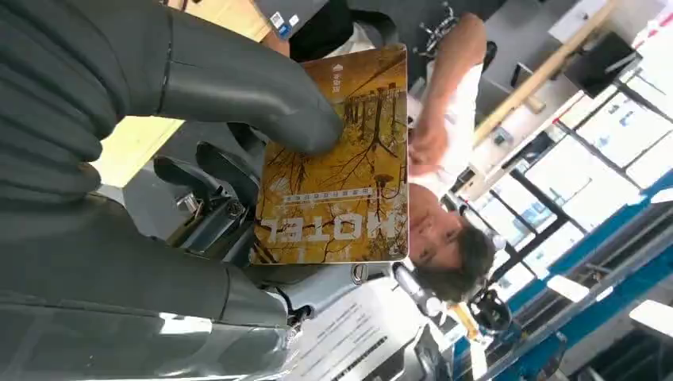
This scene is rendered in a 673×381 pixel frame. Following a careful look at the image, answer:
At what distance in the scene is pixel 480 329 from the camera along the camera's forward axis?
6.142 ft

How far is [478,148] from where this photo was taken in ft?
8.749

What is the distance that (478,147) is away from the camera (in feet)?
8.745

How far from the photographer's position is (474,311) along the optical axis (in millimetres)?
1924

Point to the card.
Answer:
(336, 159)

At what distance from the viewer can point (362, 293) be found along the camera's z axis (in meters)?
7.271

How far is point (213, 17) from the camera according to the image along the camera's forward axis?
1.526 feet

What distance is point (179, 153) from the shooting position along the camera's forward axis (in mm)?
1736

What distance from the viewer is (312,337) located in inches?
295.00
